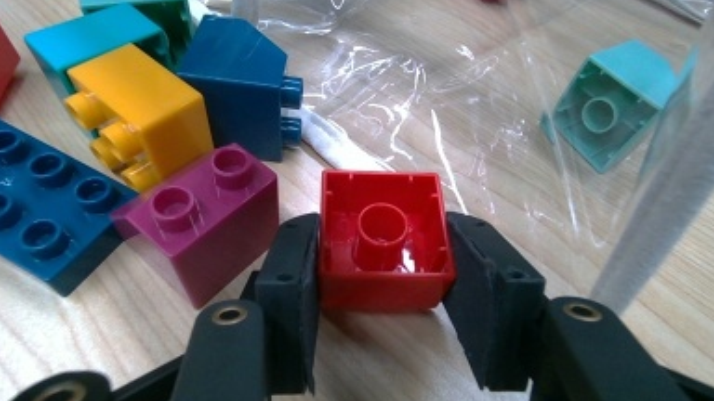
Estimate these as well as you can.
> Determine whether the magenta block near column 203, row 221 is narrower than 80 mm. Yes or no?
Yes
